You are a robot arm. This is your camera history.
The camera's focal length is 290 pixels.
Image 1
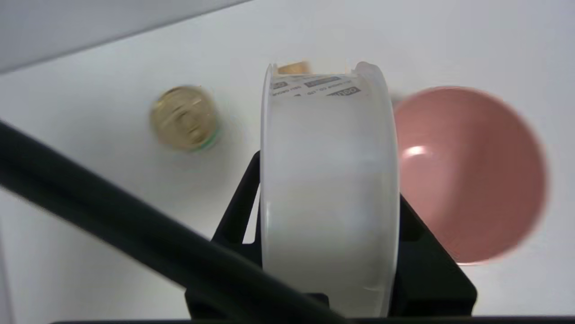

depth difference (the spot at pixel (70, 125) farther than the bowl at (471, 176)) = 1.8 inches
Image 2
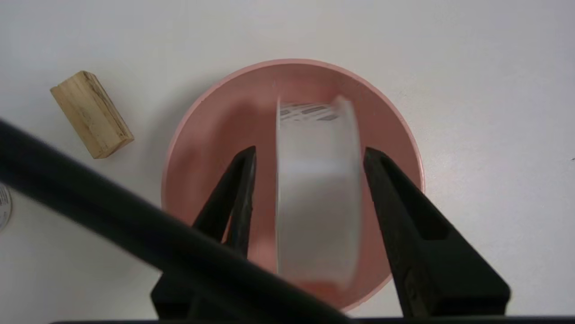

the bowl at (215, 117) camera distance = 7.2 inches
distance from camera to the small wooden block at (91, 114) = 8.7 inches
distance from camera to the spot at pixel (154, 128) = 9.3 inches
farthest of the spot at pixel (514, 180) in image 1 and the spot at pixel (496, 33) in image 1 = The spot at pixel (496, 33) in image 1
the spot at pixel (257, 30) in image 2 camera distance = 9.3 inches
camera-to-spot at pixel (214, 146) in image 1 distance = 12.8 inches
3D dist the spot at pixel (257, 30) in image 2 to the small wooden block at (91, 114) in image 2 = 5.7 inches
